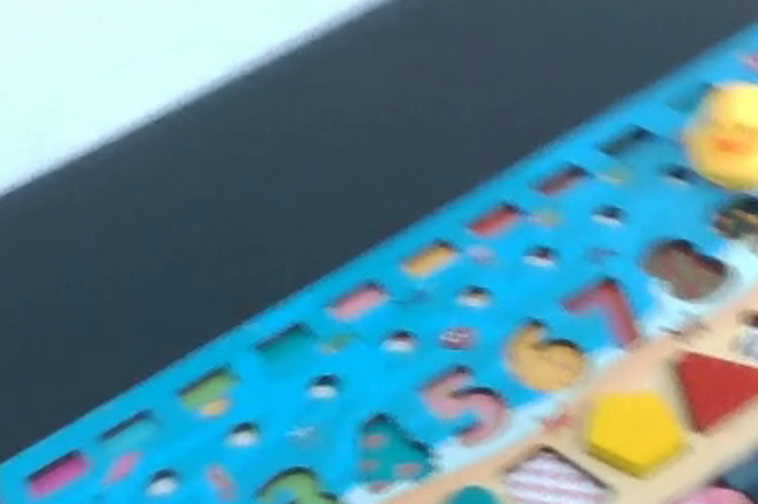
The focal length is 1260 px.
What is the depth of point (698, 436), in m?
0.472
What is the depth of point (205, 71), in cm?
70.1
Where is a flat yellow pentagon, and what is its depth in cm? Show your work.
Position in the image: (634, 432)
Opposite edges: (593, 406), (678, 453)
Apparent size = sqrt((678 - 593)^2 + (453 - 406)^2) = 97 px
Actual size: about 3.6 cm
Distance = focal length * actual size / apparent size = 1260 * 3.6 / 97 = 46.8 cm
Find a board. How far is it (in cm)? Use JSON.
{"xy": [82, 446], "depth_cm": 52.6}
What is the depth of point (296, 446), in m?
0.506
